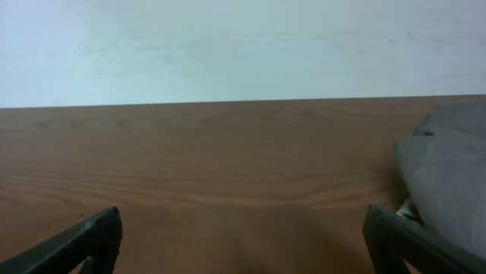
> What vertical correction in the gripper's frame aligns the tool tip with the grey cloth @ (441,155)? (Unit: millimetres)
down 41 mm
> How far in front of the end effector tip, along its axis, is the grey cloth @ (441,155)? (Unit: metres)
0.130 m
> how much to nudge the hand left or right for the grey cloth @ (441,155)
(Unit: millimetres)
right 188 mm
